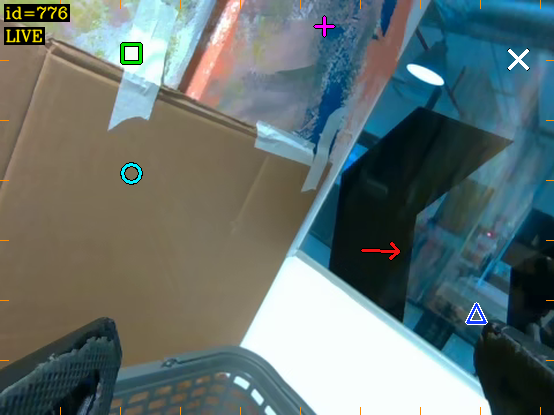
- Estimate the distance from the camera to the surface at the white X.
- Approximately 689 mm
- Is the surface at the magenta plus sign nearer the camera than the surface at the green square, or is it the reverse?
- The surface at the green square
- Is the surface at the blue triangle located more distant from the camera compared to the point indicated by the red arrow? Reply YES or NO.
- NO
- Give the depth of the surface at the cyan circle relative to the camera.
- Approximately 518 mm
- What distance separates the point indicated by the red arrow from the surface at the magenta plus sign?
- Approximately 472 mm
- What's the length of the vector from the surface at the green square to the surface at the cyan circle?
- Approximately 154 mm
